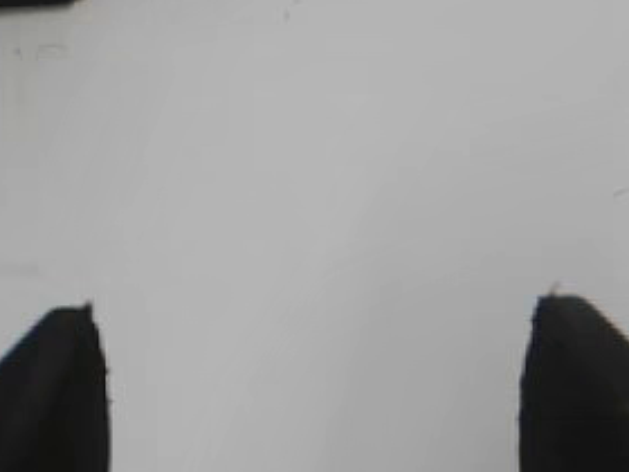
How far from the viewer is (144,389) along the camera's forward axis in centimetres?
36.4

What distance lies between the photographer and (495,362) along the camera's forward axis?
1.203 ft

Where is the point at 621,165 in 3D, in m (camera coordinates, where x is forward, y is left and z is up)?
(0.404, -0.113, 0.026)

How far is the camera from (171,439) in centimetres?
35.6

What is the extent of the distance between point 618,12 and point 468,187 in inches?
4.21

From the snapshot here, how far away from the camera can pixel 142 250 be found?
390 millimetres

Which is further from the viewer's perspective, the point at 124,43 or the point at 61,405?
the point at 124,43

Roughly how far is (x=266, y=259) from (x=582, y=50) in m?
0.154

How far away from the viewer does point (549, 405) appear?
0.364 feet

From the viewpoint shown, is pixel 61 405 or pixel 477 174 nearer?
pixel 61 405

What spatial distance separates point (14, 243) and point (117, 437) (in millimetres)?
82

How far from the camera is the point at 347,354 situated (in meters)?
0.369

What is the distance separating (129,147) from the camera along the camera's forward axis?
1.349 feet

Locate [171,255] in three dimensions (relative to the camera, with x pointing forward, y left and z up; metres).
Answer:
(0.388, 0.050, -0.007)

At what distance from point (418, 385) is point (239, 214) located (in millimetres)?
90

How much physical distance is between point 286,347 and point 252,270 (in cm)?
3.1

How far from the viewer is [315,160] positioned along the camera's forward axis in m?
0.407

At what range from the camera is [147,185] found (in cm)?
40.3

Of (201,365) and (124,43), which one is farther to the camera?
(124,43)

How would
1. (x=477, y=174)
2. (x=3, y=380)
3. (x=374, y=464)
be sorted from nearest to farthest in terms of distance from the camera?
(x=3, y=380) < (x=374, y=464) < (x=477, y=174)

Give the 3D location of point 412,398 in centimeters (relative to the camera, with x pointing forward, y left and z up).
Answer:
(36.1, -3.2, -5.3)

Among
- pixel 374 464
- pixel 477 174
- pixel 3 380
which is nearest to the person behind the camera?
pixel 3 380

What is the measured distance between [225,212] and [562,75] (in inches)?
5.60
